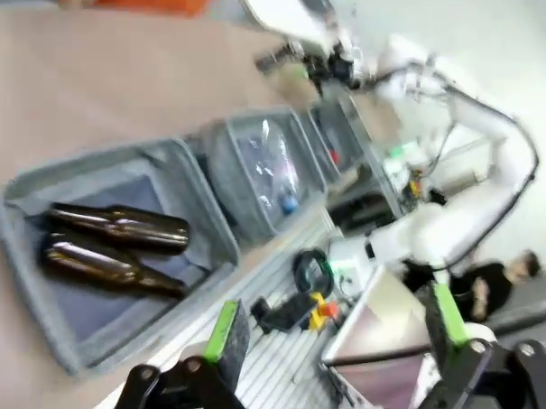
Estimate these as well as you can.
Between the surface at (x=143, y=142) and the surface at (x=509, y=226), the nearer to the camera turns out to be the surface at (x=143, y=142).
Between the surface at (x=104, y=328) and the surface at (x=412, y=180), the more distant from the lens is the surface at (x=412, y=180).
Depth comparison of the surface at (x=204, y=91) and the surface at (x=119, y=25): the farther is the surface at (x=204, y=91).
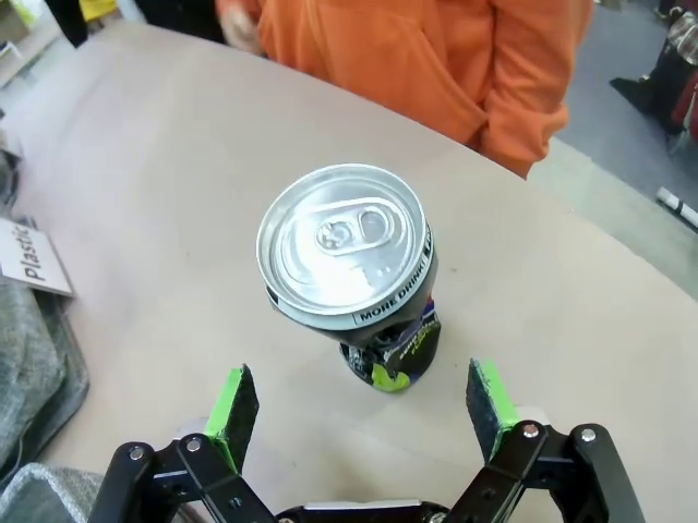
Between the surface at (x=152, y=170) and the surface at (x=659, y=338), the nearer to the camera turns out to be the surface at (x=659, y=338).
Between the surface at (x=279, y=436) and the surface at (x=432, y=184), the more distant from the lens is the surface at (x=432, y=184).
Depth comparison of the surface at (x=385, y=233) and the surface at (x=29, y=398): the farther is the surface at (x=29, y=398).
